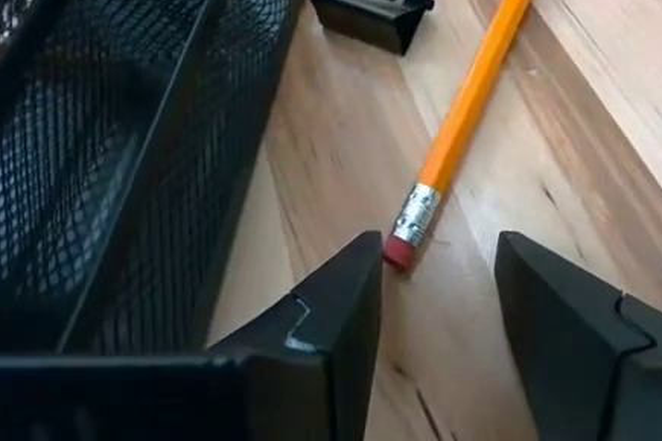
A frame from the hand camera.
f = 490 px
In the tool frame, the up-or-down offset from the tool line to the black binder clip @ (369,6) is 52 mm up.
The remaining forward travel before the fingers are even with the black binder clip @ (369,6) is 50 mm.
From the hand camera's perspective, the orange pencil is offset from the gripper centerline by 8 mm up.
From the viewpoint of this photo, the orange pencil is 112 mm away.
With respect to the gripper tips, the lateral displacement of the black binder clip @ (369,6) is 20 mm left.
Centering the tool tip on the orange pencil calls for a sideways translation of 7 mm left.
